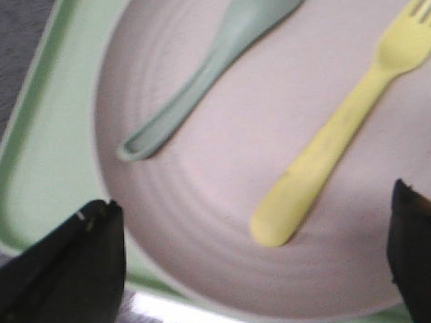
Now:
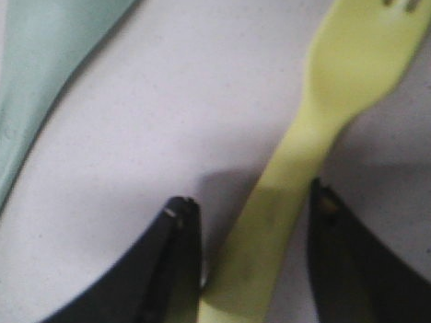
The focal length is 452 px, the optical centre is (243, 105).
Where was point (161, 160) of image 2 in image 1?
[288, 92]
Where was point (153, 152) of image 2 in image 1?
[284, 87]
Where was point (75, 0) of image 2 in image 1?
[262, 5]
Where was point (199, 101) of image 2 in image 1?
[314, 64]
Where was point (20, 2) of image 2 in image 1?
[235, 4]
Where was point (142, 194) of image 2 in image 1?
[274, 109]
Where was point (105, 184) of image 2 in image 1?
[255, 102]
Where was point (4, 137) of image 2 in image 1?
[207, 71]
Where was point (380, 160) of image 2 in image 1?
[410, 101]
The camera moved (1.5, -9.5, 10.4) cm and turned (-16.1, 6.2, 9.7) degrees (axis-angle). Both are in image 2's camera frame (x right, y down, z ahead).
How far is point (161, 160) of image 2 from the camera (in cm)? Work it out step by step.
Same point in image 1: (288, 92)
Lens distortion: small
Corrected for the turn = (288, 92) rotated by (16.1, -6.2, -9.7) degrees = (226, -42)
Shift in y = -42 − 160 = -202 px
Pixels from centre = -42 − 105 = -147 px
Depth = (focal length × move down − pixels from centre × move ahead) / shift = (452 × (-9.5) − (-147) × 10.4) / (-202) = (-4294 − (-1528.8)) / (-202) = -2765.2 / (-202) = 13.7 cm
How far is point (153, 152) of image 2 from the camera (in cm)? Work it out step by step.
Same point in image 1: (284, 87)
Lens distortion: small
Corrected for the turn = (284, 87) rotated by (16.1, -6.2, -9.7) degrees = (221, -47)
Shift in y = -47 − 152 = -199 px
Pixels from centre = -47 − 105 = -152 px
Depth = (focal length × move down − pixels from centre × move ahead) / shift = (452 × (-9.5) − (-152) × 10.4) / (-199) = (-4294 − (-1580.8)) / (-199) = -2713.2 / (-199) = 13.6 cm
